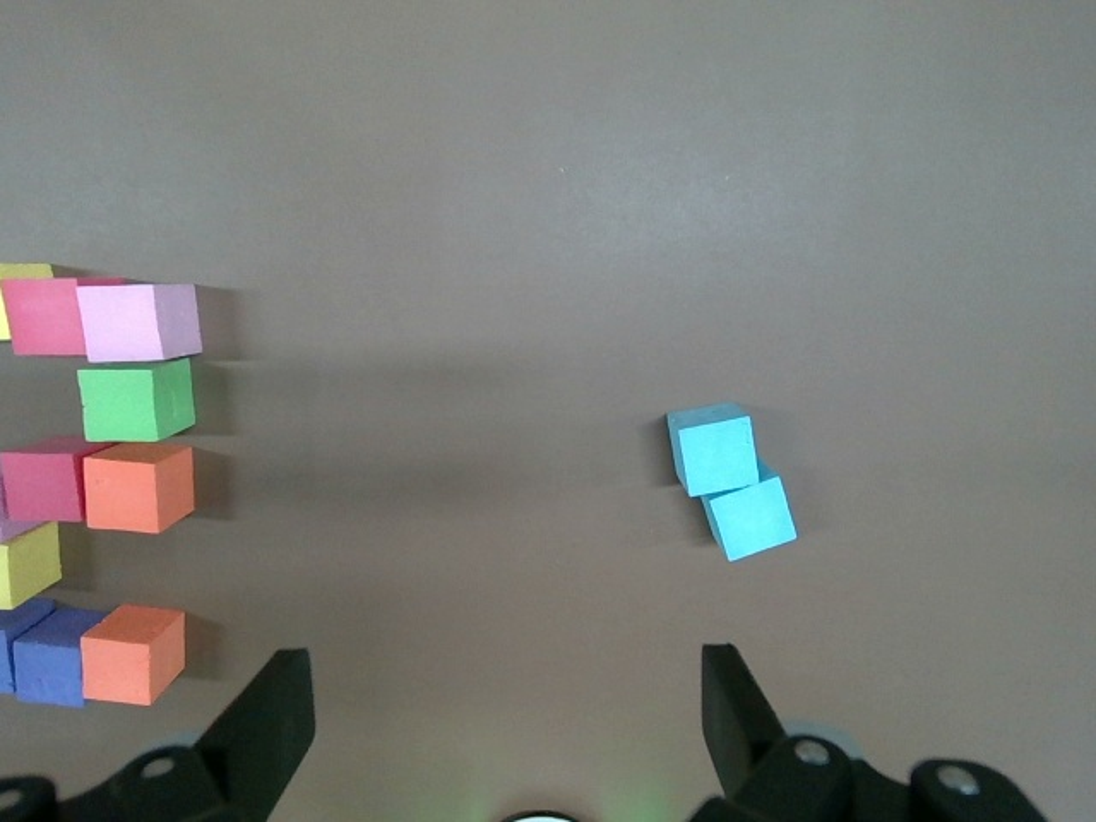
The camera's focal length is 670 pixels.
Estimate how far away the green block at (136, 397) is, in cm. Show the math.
Physical size ~ 6.3 cm
Edge pixels: (133, 363), (140, 441)
Size in pixels = sqrt((140 - 133)**2 + (441 - 363)**2) = 78 px
Depth = focal length * physical size / size in pixels = 670 * 6.3 / 78 = 54.1 cm
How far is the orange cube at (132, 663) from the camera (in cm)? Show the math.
Physical size ~ 8.8 cm
Edge pixels: (132, 605), (132, 702)
Size in pixels = 702 - 605 = 97 px
Depth = focal length * physical size / size in pixels = 670 * 8.8 / 97 = 60.8 cm
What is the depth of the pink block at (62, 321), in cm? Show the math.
Physical size ~ 5.9 cm
Edge pixels: (62, 279), (62, 355)
Size in pixels = 355 - 279 = 76 px
Depth = focal length * physical size / size in pixels = 670 * 5.9 / 76 = 52.0 cm
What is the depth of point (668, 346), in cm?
57.7
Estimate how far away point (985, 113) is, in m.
0.536
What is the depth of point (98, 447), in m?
0.561
